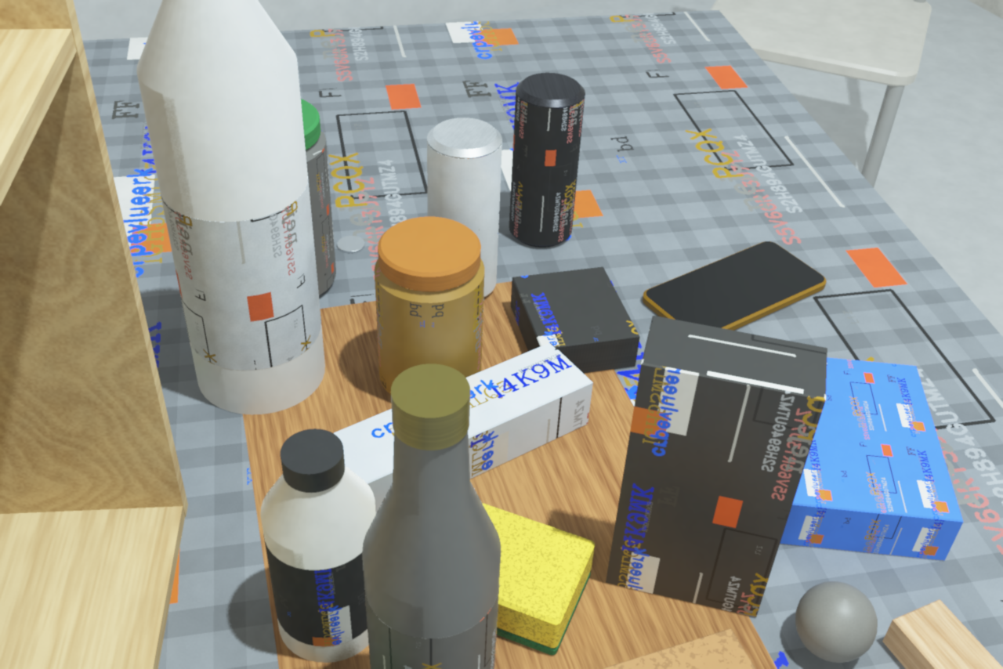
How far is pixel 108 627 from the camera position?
0.57 meters

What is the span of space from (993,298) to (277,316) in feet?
6.57

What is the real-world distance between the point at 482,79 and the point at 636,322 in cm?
41.3

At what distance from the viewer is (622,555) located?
598 millimetres

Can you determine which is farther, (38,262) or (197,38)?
(197,38)

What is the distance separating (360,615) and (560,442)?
20.0 centimetres

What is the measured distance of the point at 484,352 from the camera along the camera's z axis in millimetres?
771

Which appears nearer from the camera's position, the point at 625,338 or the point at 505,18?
the point at 625,338

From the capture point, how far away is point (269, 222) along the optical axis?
2.049 feet

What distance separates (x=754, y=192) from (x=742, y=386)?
492 mm

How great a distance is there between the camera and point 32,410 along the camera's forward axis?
57.8 centimetres

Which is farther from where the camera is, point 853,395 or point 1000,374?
point 1000,374

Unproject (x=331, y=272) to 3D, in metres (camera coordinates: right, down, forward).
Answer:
(-0.130, -0.048, 0.810)

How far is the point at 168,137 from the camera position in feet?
1.92

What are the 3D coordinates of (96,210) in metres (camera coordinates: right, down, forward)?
(-0.191, -0.059, 0.502)

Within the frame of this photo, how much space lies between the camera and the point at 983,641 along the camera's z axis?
0.60m

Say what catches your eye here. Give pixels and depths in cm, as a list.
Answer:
- coin (351, 244): 86.5 cm
- phone (736, 288): 82.9 cm

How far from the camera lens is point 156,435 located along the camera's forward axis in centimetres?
59.8
